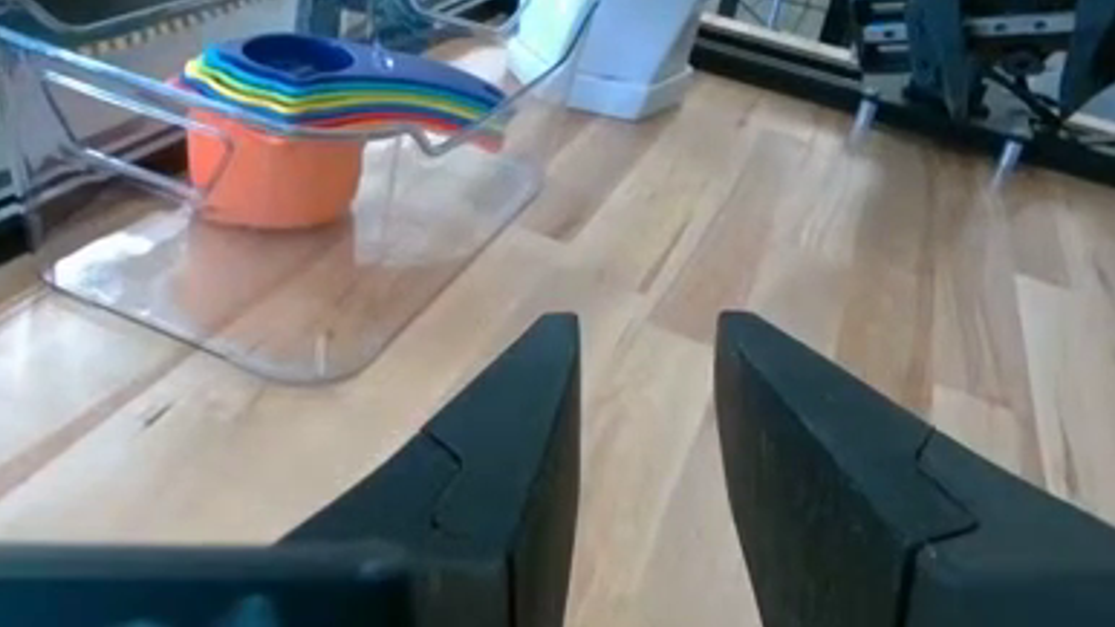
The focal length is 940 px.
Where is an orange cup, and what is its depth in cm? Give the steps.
Location: (287, 186)
Opposite edges: (188, 162), (352, 195)
Span in the image = sqrt((352 - 188)**2 + (195 - 162)**2) = 167 px
Physical span ~ 7.3 cm
Depth = focal length * physical span / span in the image = 940 * 7.3 / 167 = 41.1 cm
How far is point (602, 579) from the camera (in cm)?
28.8
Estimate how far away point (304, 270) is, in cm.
40.8
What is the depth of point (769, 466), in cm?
8.5
